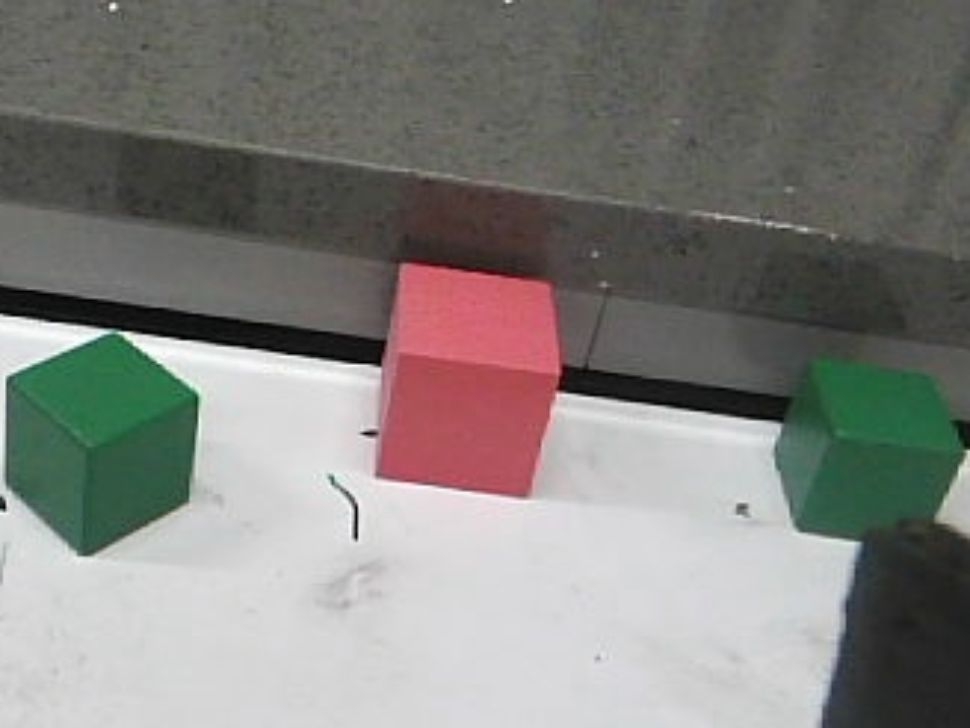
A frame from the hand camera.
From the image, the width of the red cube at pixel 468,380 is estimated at 2.4 in.
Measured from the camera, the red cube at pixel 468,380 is 20.2 in away.
